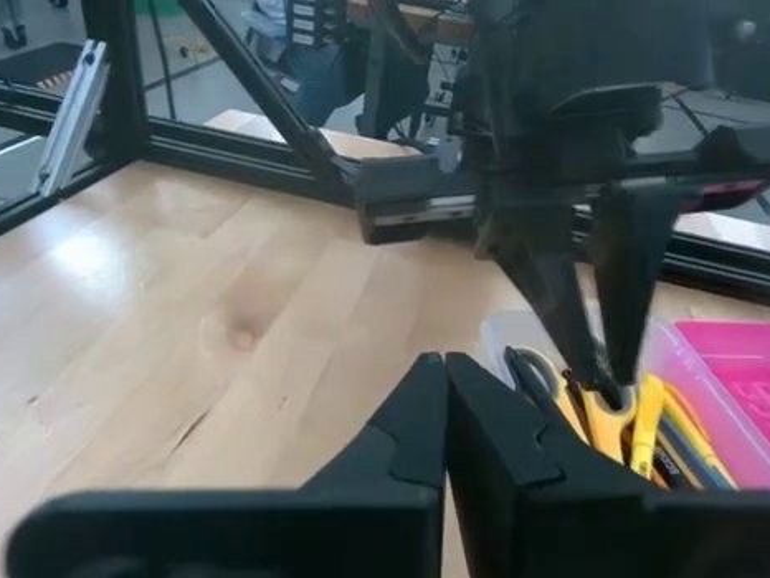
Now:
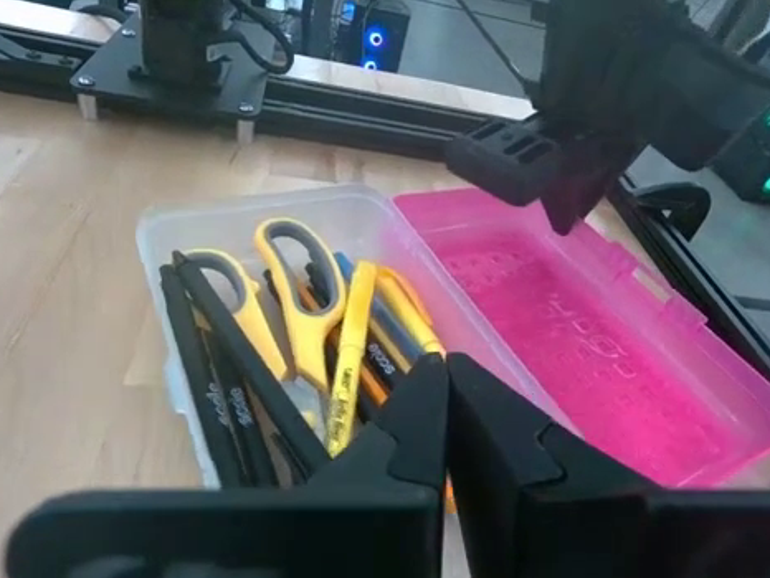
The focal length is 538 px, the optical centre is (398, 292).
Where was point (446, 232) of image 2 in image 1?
[714, 355]
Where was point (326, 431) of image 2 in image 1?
hidden
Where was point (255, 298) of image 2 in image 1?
[565, 390]
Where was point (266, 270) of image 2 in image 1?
[566, 371]
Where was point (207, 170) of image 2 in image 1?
[500, 280]
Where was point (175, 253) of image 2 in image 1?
[508, 348]
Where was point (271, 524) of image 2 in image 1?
on the gripper
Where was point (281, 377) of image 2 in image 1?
hidden
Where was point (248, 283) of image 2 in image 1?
[559, 379]
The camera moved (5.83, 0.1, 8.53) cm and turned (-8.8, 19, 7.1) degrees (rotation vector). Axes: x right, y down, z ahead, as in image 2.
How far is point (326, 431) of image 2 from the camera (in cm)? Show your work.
Same point in image 1: hidden, so can't triangulate
Depth by eye ≈ 21.3 cm
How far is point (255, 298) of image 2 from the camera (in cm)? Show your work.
Same point in image 1: (565, 390)
Lens distortion: small
With the camera's turn undone = (565, 390) rotated by (8.8, -19, -7.1) degrees = (386, 294)
Shift in x = 386 - 255 = 131 px
Pixels from centre = 386 - 398 = -12 px
Depth = (focal length * move right - pixels from centre * move ahead) / shift = (538 * 5.83 - (-12) * 8.53) / 131 = (3136.54 - (-102.36)) / 131 = 3238.9 / 131 = 24.7 cm
